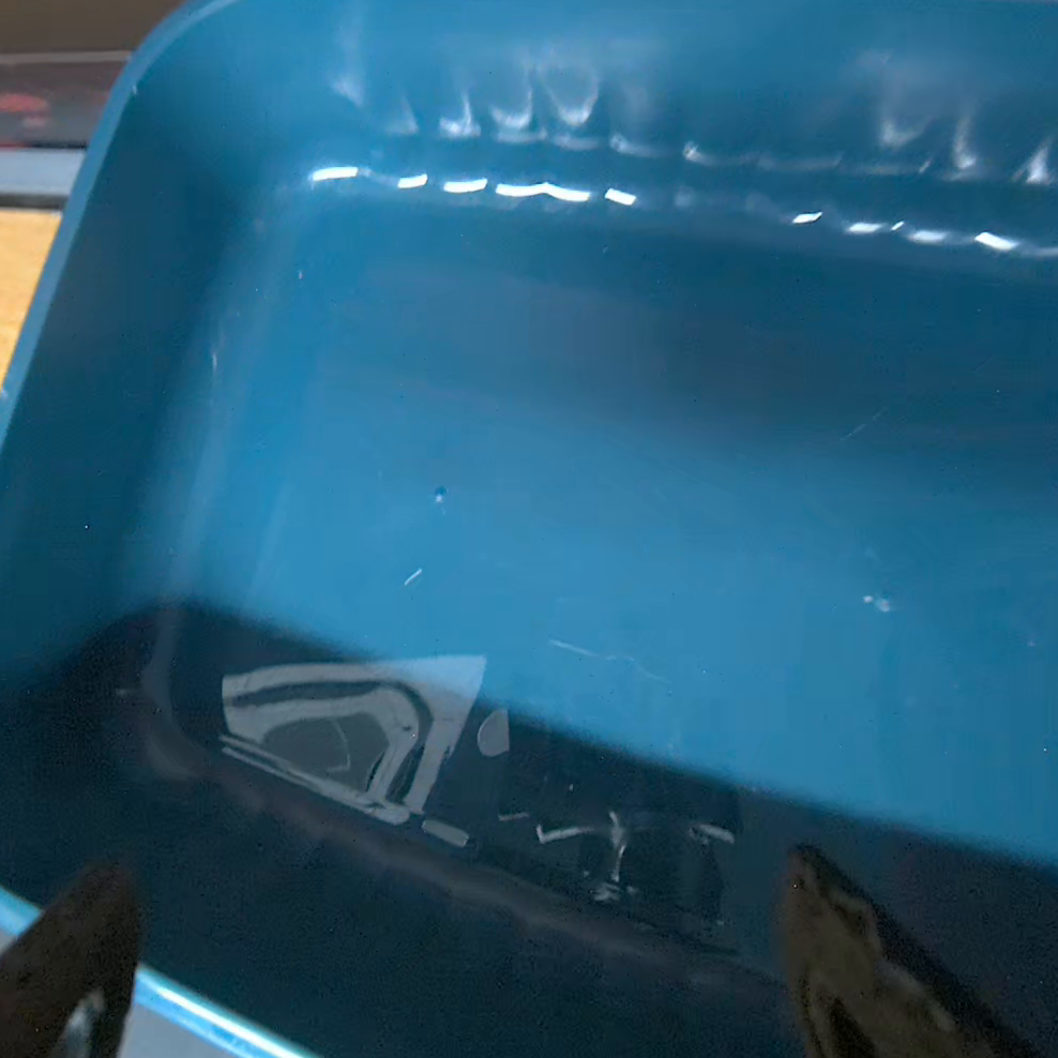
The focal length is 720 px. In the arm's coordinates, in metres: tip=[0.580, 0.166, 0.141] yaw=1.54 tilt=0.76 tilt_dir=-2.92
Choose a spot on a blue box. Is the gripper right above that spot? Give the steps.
Blue box: at (624, 376)
Where the gripper would land: (548, 782)
Gap right in the image ≈ 0.027 m
Gap up in the image ≈ 0.114 m
Image right, in the arm's axes = (cos(yaw), sin(yaw)) = (cos(1.54), sin(1.54)) = (0.031, 1.000)
Image up, in the arm's axes = (-sin(yaw), cos(yaw)) = (-1.000, 0.031)
Move = gap right × image right + gap up × image up = 0.027 × (0.031, 1.000) + 0.114 × (-1.000, 0.031) = (-0.113, 0.031) m
New position = tip + move = (0.580, 0.166) + (-0.113, 0.031) = (0.467, 0.197) m
Distance to move = √((-0.113)² + 0.031²) = 0.117 m
Lined up (within 0.02 m)? 0.117 ≥ 0.02, so no
